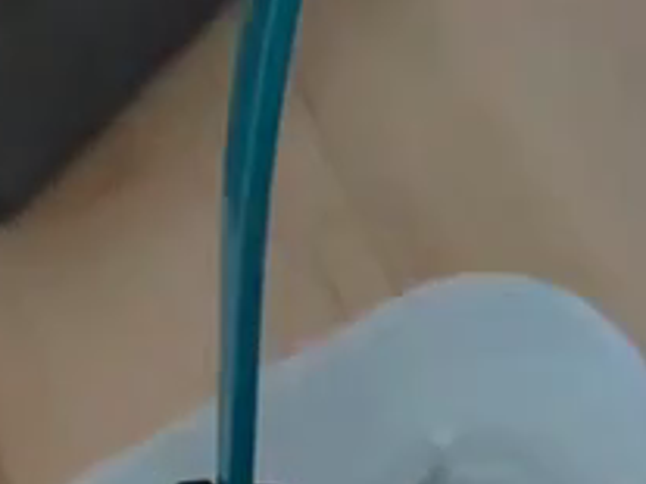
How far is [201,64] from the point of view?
0.297m

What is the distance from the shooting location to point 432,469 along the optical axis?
225 mm

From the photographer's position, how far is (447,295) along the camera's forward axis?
16.6 centimetres

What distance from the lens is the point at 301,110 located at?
28.3 centimetres

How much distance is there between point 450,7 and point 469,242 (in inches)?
2.76

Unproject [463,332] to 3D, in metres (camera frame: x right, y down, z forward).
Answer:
(0.023, 0.016, 0.175)

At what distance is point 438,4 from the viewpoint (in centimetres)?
29.1

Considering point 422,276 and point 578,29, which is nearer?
point 422,276

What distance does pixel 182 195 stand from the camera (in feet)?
0.912

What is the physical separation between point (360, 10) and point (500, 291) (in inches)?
5.85

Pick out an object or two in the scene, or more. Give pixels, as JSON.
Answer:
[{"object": "blue-handled fork", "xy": [254, 204]}]

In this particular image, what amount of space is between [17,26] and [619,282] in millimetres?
156

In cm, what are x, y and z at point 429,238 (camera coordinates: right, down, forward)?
(2.5, 0.0, 26.0)

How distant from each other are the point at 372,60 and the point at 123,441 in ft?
0.402

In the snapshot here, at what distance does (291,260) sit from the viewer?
26.4 cm

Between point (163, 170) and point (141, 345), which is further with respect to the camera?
point (163, 170)

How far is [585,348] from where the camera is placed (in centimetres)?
16.7
